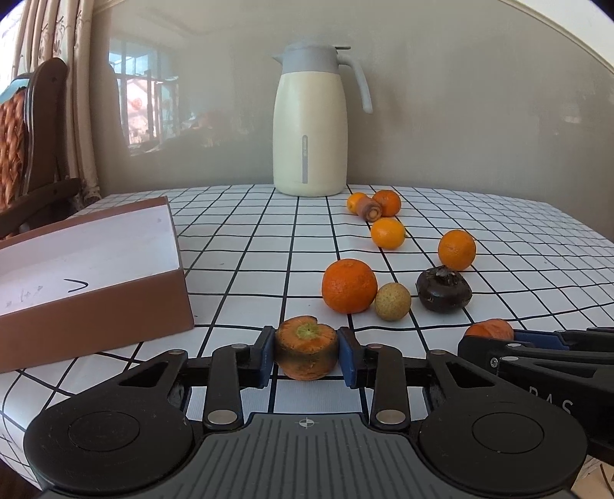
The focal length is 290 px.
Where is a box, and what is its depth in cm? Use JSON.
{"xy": [88, 246], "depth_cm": 28.9}
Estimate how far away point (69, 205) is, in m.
0.524
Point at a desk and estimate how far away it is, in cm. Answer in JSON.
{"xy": [499, 230], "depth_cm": 36.1}
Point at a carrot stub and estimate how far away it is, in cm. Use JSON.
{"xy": [306, 351], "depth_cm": 13.0}
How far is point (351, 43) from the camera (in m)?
0.460
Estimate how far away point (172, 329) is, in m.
0.176
